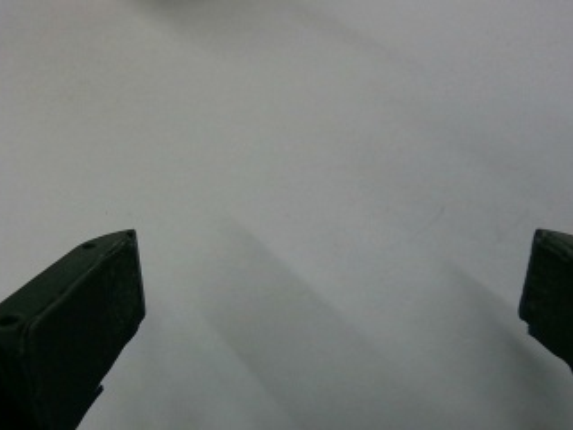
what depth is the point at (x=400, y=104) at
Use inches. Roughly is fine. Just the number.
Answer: 6
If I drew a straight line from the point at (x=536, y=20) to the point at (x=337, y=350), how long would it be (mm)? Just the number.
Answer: 160
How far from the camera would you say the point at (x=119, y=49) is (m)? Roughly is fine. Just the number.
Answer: 0.19
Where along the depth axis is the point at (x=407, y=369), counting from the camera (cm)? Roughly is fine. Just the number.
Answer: 10
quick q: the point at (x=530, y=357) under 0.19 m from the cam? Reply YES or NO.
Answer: YES
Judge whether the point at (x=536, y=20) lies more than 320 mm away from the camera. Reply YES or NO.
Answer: NO
